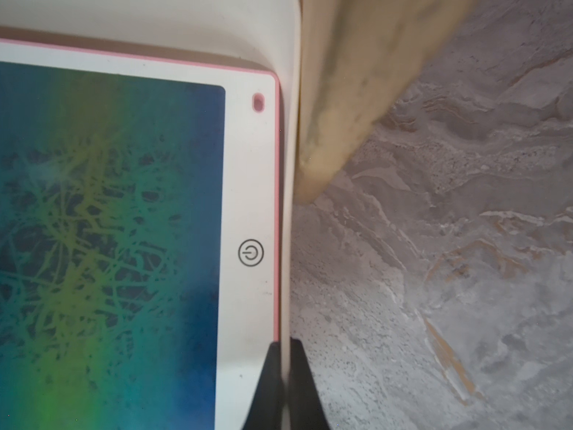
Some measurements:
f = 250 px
Input: Tell me how much farther the gripper must advance to line up with the tablet at column 105, row 162.
Output: ~5.2 centimetres
Input: Gripper-to-tablet at column 105, row 162 alignment offset, please.
Output: 8.6 centimetres to the left, then 5.7 centimetres up
